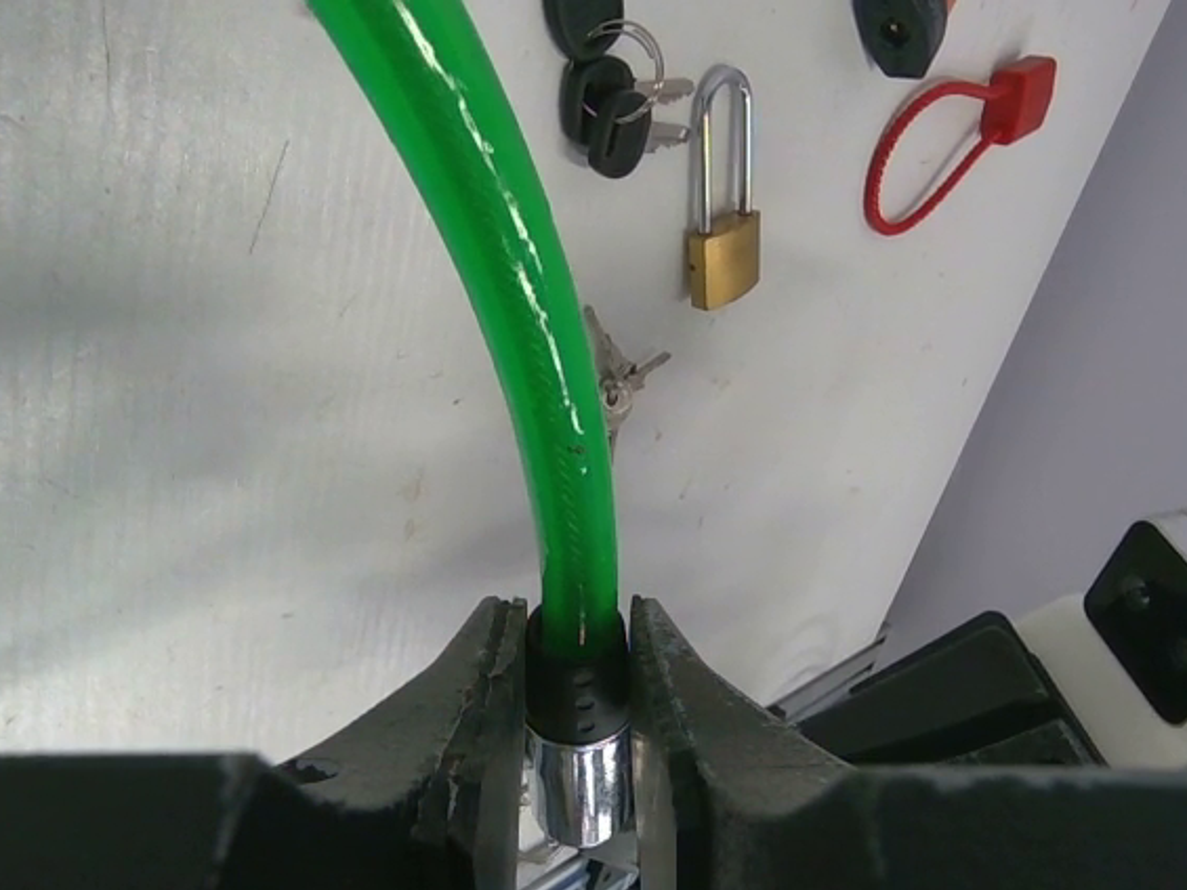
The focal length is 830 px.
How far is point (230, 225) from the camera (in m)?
0.165
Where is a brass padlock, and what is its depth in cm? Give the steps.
Position in the image: (725, 242)
Edges: (723, 66), (723, 305)
Apparent size = 305 - 66 = 239 px
Physical size ≈ 7.4 cm
Distance from the camera = focal length · physical size / apparent size = 830 · 7.4 / 239 = 25.7 cm
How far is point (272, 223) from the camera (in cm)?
17.1
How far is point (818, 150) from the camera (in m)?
0.309
